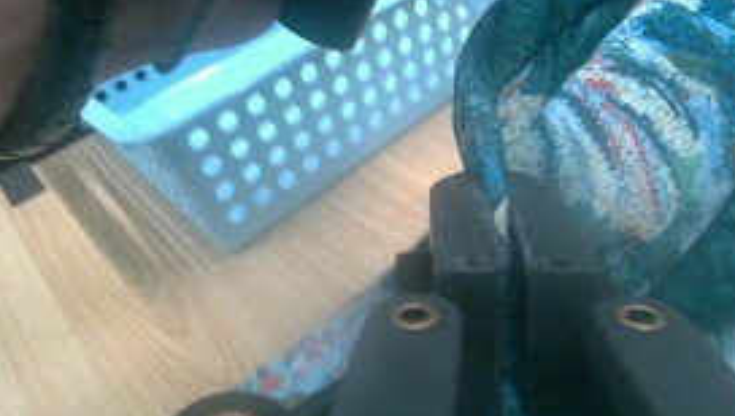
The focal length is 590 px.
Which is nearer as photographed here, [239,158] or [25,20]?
[25,20]

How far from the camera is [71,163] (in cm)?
41.3

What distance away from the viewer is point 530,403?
77 millimetres

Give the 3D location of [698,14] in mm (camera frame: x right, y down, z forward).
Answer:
(66, -39, 109)

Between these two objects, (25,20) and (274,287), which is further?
(274,287)

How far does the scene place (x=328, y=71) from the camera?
287 millimetres

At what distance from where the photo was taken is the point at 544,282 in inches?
2.84

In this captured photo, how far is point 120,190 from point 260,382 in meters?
0.184

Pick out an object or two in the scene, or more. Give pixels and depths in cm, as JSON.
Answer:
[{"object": "cloth", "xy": [663, 93], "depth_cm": 10.2}]

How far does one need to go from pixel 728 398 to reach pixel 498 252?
34 millimetres

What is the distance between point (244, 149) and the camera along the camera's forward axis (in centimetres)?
27.8

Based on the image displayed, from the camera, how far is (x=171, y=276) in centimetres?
30.6

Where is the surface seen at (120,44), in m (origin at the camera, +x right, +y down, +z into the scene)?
(-0.055, -0.037, 0.137)

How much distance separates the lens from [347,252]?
288 millimetres

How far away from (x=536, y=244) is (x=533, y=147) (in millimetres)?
32

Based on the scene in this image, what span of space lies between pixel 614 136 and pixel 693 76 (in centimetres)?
2.1

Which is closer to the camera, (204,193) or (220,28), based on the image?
(220,28)

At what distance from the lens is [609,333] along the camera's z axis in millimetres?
64
